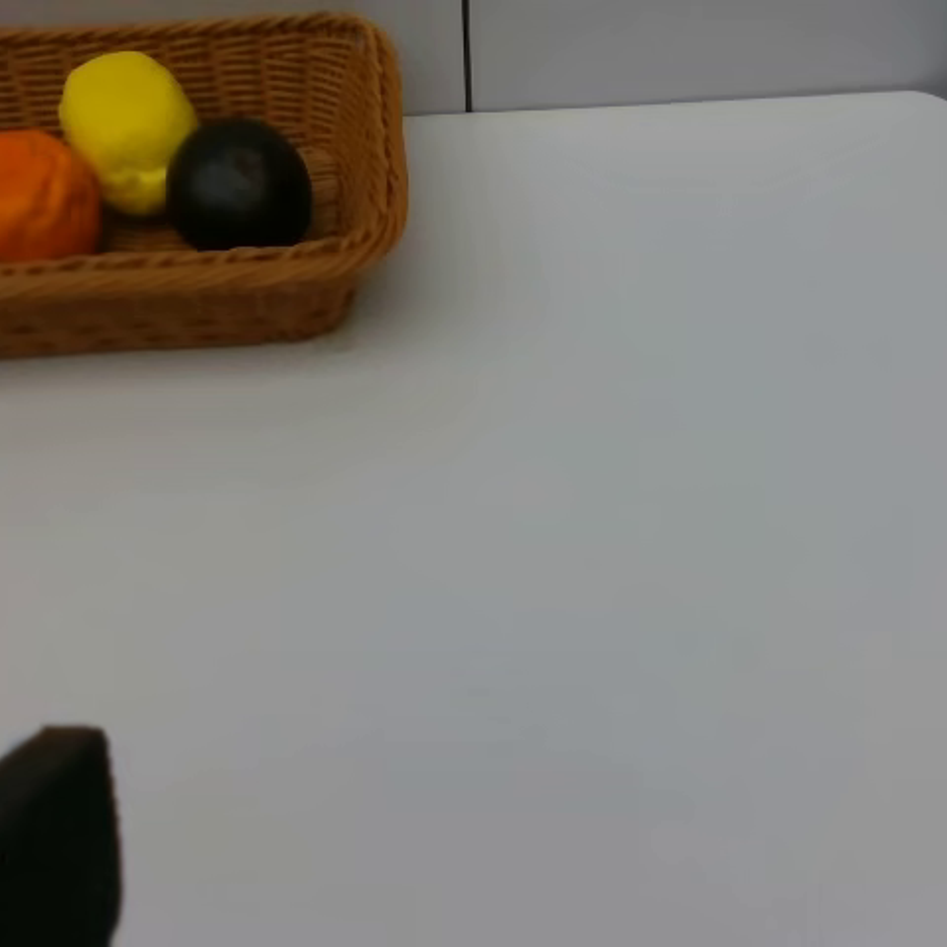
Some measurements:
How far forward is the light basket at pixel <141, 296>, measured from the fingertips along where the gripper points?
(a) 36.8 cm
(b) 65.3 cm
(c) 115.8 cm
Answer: (a) 36.8 cm
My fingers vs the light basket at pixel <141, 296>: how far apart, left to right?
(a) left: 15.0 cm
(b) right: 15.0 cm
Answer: (a) left: 15.0 cm
